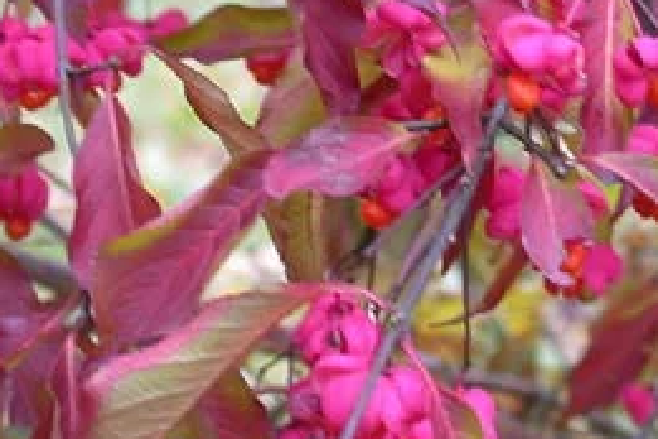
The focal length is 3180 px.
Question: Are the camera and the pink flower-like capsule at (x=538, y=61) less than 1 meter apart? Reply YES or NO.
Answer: YES

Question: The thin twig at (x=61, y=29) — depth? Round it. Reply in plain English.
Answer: Measured from the camera, the thin twig at (x=61, y=29) is 0.54 meters away.

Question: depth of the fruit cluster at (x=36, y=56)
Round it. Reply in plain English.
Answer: The camera sees the fruit cluster at (x=36, y=56) at a depth of 0.55 meters.

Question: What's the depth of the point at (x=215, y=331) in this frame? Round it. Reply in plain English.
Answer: The camera's distance to the point at (x=215, y=331) comes out to 0.46 meters.

